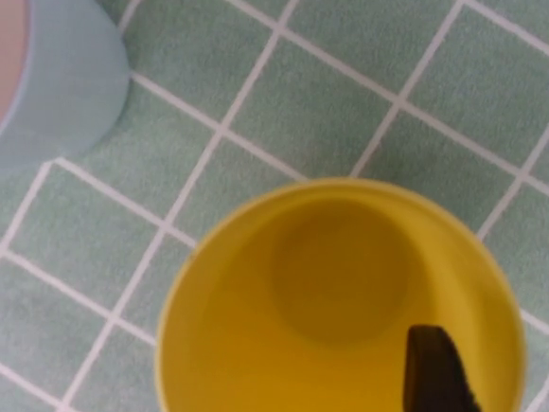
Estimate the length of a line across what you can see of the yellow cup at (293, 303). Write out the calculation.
Real size ≈ 7.6 cm
Edge pixels: (167, 303), (516, 303)
Size in pixels = 516 - 167 = 349 px
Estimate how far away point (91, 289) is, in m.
0.218
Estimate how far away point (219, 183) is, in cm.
21.2
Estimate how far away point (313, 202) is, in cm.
20.4
